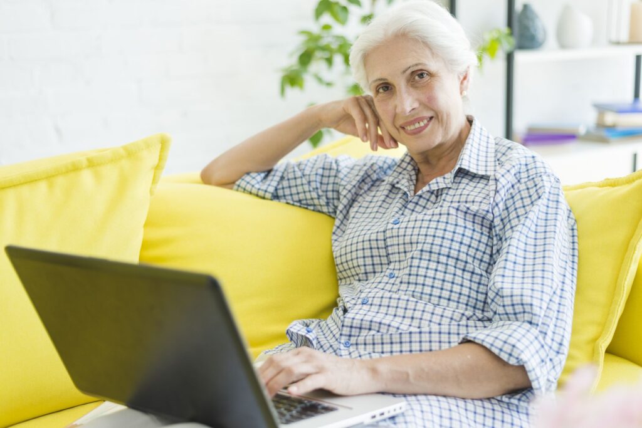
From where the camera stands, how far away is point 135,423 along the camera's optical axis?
1.12 meters

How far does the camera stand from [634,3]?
3.27m

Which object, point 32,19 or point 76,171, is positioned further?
point 32,19

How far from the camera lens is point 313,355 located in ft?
3.87

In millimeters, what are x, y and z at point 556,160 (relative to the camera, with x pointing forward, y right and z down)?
(3170, 998, -226)

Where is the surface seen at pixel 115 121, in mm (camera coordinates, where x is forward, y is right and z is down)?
(2545, -699, -314)

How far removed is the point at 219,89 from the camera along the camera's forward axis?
273 centimetres

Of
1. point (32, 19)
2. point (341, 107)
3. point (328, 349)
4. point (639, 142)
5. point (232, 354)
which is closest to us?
point (232, 354)

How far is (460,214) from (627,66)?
8.87 feet

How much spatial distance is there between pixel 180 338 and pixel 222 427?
160 millimetres

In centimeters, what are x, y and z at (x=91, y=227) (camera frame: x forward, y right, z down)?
(146, -45, 3)

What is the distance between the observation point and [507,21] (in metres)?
3.09

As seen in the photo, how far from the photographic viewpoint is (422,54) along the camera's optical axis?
4.98 feet

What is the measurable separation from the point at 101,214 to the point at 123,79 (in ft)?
3.85

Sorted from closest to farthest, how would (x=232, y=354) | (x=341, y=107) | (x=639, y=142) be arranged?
(x=232, y=354)
(x=341, y=107)
(x=639, y=142)

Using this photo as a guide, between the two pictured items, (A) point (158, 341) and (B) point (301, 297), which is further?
(B) point (301, 297)

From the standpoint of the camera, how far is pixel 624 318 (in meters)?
1.44

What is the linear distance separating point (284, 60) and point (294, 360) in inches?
73.1

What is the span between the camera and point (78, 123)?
97.4 inches

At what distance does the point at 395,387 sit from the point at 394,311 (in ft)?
0.71

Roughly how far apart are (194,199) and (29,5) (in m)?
1.09

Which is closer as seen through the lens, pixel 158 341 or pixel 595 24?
pixel 158 341

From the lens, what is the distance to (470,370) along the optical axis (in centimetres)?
122
